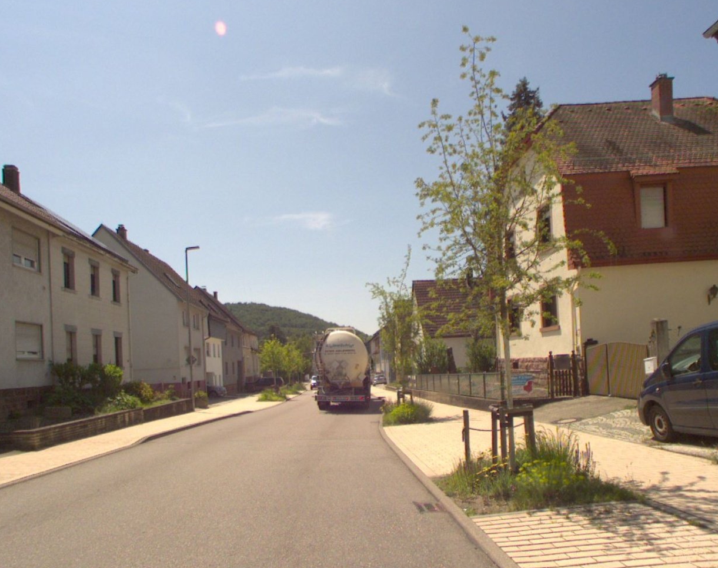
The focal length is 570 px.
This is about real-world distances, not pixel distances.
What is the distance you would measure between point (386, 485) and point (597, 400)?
10.5 m

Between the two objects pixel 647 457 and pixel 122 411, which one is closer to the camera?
pixel 647 457

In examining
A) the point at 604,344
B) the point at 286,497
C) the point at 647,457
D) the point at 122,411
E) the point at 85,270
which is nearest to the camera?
the point at 286,497

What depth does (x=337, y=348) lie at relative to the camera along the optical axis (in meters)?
25.6

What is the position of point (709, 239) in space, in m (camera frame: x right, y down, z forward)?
(10.78, -1.20, 18.74)

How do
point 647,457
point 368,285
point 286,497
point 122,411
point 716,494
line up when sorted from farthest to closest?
point 368,285
point 122,411
point 647,457
point 286,497
point 716,494

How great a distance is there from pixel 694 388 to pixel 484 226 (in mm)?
4735

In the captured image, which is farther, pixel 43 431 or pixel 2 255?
pixel 2 255

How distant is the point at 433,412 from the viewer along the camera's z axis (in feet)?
70.3

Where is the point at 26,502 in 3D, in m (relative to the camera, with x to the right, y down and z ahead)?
(-4.52, 2.89, 7.13)

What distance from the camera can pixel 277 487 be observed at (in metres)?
7.92

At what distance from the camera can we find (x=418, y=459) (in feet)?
33.7

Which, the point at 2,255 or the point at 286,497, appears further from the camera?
the point at 2,255

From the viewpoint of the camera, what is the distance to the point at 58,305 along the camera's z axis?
21.2m

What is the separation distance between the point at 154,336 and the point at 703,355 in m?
35.2

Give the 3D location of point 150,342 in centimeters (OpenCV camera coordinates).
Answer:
(-1431, 402, 3797)

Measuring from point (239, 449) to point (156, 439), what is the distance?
4.27m

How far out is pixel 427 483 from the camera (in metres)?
7.92

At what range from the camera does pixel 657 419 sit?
9804mm

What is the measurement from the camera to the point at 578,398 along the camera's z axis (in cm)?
1728

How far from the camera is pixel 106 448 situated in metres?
13.2

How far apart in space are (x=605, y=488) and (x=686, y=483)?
102 cm

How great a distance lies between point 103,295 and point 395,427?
620 inches
